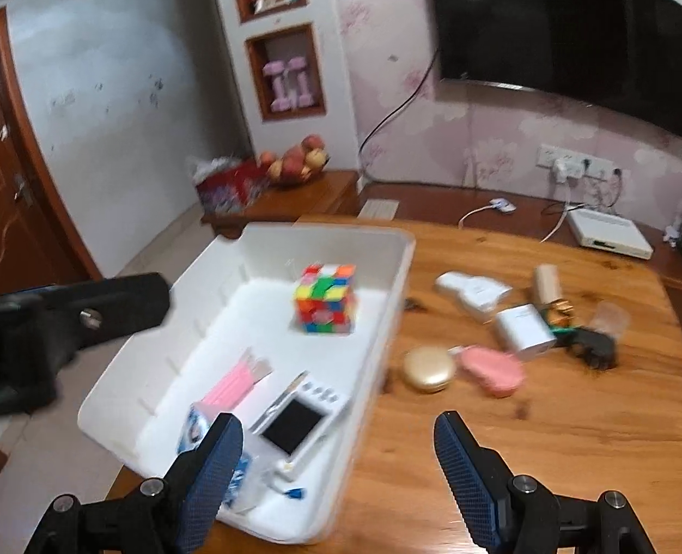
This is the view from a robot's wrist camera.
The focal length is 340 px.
<question>What is the distance between the camera and the surface at [261, 517]?
1) 31.7 centimeters
2) 14.7 centimeters
3) 21.5 centimeters
4) 46.6 centimeters</question>
<answer>3)</answer>
<question>The surface at [370, 450] closer than 10 centimeters to the lens?
1) Yes
2) No</question>
<answer>2)</answer>
<question>Find the depth of the surface at [554, 355].
1) 130.7 centimeters
2) 30.4 centimeters
3) 63.0 centimeters
4) 14.6 centimeters</question>
<answer>2)</answer>
<question>Can you tell how far the surface at [440, 162] is from the camera?
1) 126.6 centimeters
2) 271.3 centimeters</question>
<answer>1)</answer>
<question>camera to the surface at [162, 222] distance pls
1) 700.5 centimeters
2) 1292.6 centimeters
3) 205.7 centimeters
4) 379.6 centimeters</question>
<answer>3)</answer>
<question>Which sits in front relative to the camera, the surface at [296, 523] or the surface at [314, 273]?
1) the surface at [314, 273]
2) the surface at [296, 523]</question>
<answer>2)</answer>
<question>The surface at [370, 450] is how far from the surface at [261, 517]?
1) 7.1 centimeters
2) 10.9 centimeters</question>
<answer>2)</answer>
<question>Work out how far the surface at [162, 222] is from the surface at [296, 523].
1) 340.3 centimeters
2) 151.6 centimeters
3) 509.8 centimeters
4) 227.1 centimeters</question>
<answer>4)</answer>
